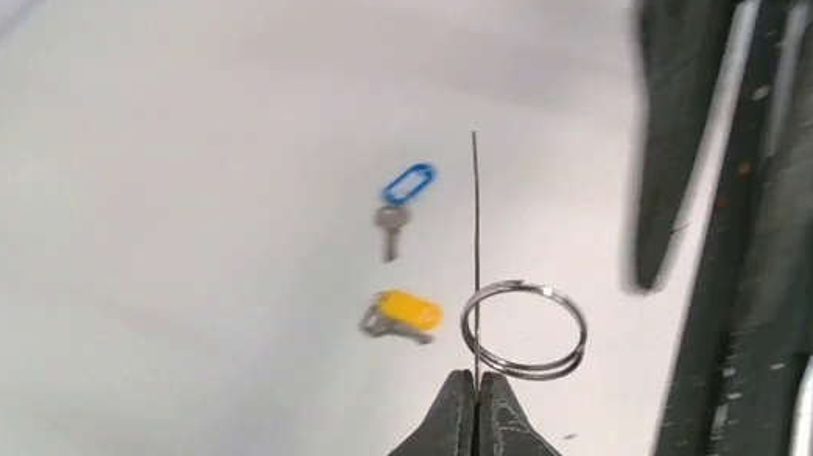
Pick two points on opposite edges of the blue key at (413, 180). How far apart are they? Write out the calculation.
Actual size ≈ 5.0 cm
Edge pixels: (386, 202), (432, 165)
Size in pixels = sqrt((432 - 386)^2 + (202 - 165)^2) = 59 px
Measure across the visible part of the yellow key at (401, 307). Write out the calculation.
Actual size ≈ 4.5 cm
Edge pixels: (381, 299), (437, 321)
Size in pixels = sqrt((437 - 381)^2 + (321 - 299)^2) = 60 px
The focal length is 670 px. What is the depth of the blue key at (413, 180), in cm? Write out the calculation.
Distance = focal length * actual size / size in pixels = 670 * 5.0 / 59 = 56.8 cm
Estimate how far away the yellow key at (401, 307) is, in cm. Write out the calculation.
Distance = focal length * actual size / size in pixels = 670 * 4.5 / 60 = 50.2 cm
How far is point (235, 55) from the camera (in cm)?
63.6
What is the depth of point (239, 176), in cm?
55.9
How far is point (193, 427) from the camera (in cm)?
45.1
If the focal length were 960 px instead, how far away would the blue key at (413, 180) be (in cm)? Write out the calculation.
Distance = focal length * actual size / size in pixels = 960 * 5.0 / 59 = 81.4 cm
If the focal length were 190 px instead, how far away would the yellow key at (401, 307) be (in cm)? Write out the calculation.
Distance = focal length * actual size / size in pixels = 190 * 4.5 / 60 = 14.2 cm
